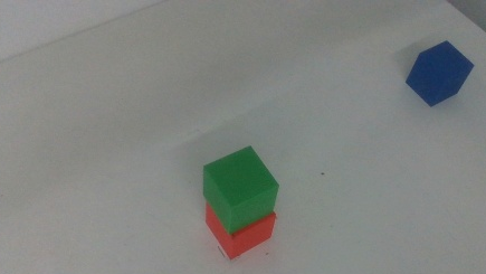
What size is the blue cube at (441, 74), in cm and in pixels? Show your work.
Physical size ≈ 6.9 cm
Edge pixels: (420, 53), (458, 91)
Size in the image = √((458 - 420)² + (91 - 53)²) = 54 px
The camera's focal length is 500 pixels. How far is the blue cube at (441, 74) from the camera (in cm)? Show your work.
Distance from the camera = focal length · physical size / size in the image = 500 · 6.9 / 54 = 63.9 cm
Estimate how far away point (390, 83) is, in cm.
65.3
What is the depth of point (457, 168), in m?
0.59
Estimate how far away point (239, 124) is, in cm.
60.1
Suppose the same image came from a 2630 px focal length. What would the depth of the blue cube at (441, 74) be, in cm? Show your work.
Distance from the camera = focal length · physical size / size in the image = 2630 · 6.9 / 54 = 336.1 cm
